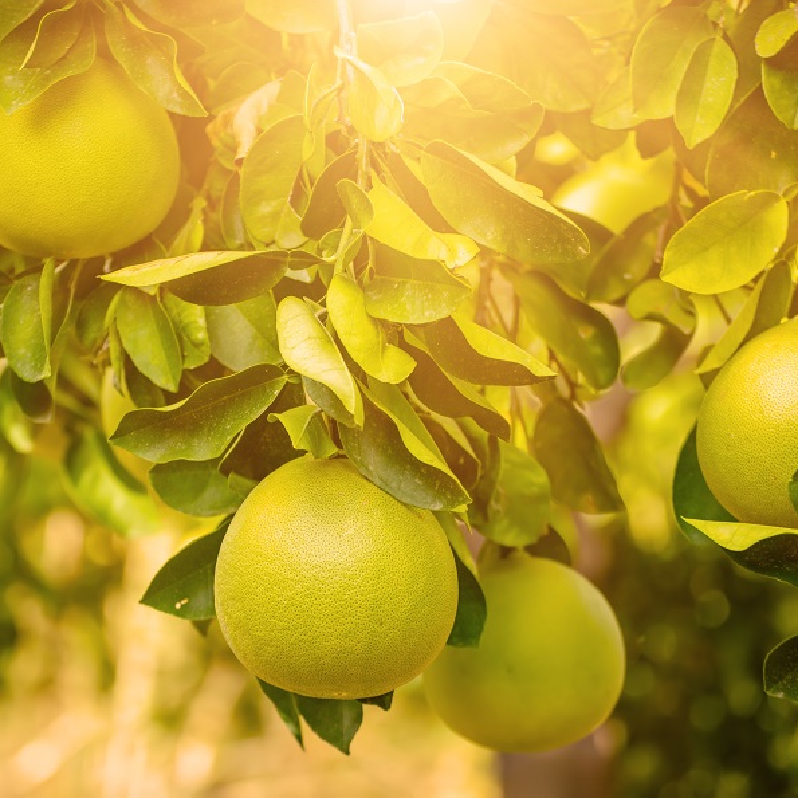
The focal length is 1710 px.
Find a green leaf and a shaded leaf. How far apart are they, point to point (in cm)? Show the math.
Green leaf: at (791, 551), depth ≈ 90.4 cm
Shaded leaf: at (188, 580), depth ≈ 103.5 cm
Gap across the image ≈ 33.1 cm
Depth gap = 103.5 - 90.4 = 13.1 cm
Straight-line distance = √(gap across the image² + depth gap²) = √(33.1² + 13.1²) = 35.6 cm
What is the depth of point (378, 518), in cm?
90.2
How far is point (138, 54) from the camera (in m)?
0.993
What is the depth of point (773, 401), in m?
0.949
